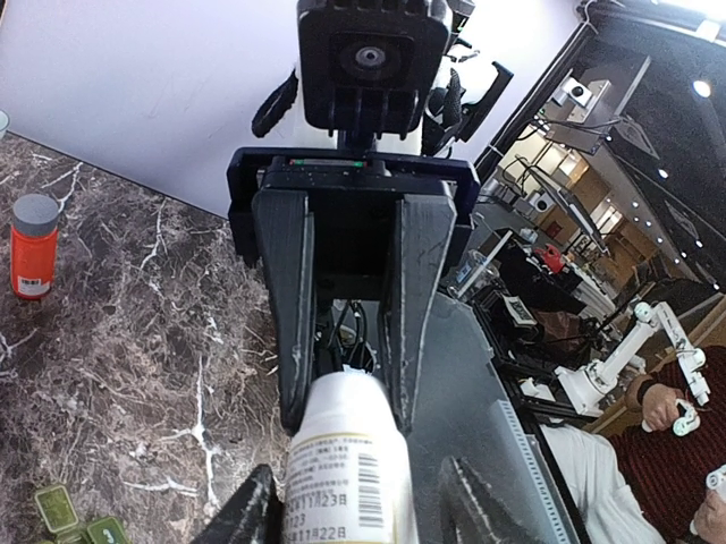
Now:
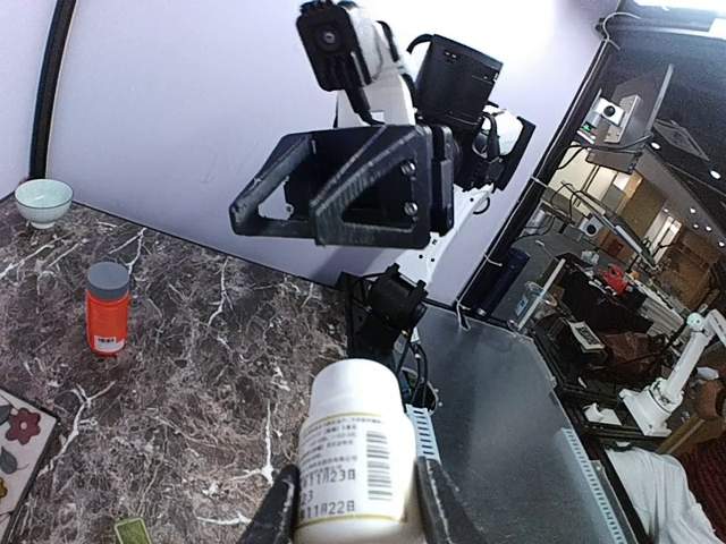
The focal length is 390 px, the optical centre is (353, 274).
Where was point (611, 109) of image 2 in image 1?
[580, 90]
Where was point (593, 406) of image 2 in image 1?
[529, 380]
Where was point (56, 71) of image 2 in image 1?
out of view
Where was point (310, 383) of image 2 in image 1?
[245, 337]
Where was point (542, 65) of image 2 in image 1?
[517, 35]
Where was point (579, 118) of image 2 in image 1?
[545, 93]
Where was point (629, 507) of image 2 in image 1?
[561, 483]
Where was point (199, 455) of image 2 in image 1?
[125, 412]
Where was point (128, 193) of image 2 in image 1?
[68, 125]
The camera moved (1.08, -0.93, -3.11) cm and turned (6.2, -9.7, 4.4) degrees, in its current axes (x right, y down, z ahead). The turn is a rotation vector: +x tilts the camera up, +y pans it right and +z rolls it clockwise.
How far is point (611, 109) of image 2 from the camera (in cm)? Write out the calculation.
Match in image 1: (580, 90)
Lens distortion: too large to triangulate
Estimated depth ≈ 62.8 cm
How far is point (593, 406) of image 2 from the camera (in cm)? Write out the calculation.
Match in image 1: (529, 380)
Lens distortion: too large to triangulate
Estimated depth ≈ 76.2 cm
